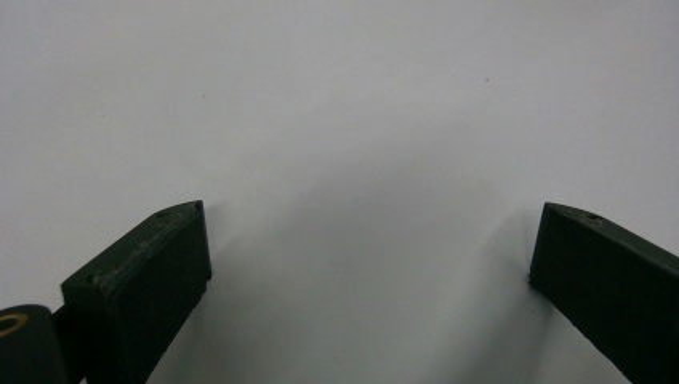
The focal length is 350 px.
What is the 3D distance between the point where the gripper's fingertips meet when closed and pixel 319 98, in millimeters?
48

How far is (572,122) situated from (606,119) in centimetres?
1.3

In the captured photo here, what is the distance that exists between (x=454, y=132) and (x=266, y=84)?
72mm

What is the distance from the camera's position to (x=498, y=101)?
12.8 cm

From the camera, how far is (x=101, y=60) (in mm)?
138

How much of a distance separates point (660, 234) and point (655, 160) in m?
0.028

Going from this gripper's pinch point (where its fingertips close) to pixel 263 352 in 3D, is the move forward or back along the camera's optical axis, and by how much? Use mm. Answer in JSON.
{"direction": "back", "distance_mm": 22}

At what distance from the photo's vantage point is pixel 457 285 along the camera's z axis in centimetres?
9.9

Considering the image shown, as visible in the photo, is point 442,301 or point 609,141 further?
point 609,141

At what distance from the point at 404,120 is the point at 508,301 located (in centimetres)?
6.7

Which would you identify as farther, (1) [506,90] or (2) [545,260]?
(1) [506,90]

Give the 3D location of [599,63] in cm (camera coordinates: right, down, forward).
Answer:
(10.3, -5.1, 13.7)

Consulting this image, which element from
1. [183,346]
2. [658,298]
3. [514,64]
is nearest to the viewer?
[658,298]

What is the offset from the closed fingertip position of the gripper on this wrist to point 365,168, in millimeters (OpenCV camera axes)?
(-1, -15, 3)

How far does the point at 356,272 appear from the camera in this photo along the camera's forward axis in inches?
3.97

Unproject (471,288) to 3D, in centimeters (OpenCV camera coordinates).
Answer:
(3.8, 2.8, 9.9)

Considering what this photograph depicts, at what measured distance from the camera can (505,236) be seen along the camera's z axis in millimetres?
106

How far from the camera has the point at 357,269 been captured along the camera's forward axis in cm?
10.1

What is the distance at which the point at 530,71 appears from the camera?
0.135m

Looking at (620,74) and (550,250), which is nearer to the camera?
(550,250)

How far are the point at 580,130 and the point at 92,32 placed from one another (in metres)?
0.197

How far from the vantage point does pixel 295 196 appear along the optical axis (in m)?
0.112

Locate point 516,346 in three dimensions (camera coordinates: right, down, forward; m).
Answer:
(0.047, 0.041, 0.092)

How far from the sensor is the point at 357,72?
13.5 centimetres

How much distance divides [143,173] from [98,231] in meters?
0.022

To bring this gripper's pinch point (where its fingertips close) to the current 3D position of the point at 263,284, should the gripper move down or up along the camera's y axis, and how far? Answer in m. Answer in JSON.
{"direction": "down", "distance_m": 0.019}

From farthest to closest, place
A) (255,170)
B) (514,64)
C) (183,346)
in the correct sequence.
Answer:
(514,64)
(255,170)
(183,346)
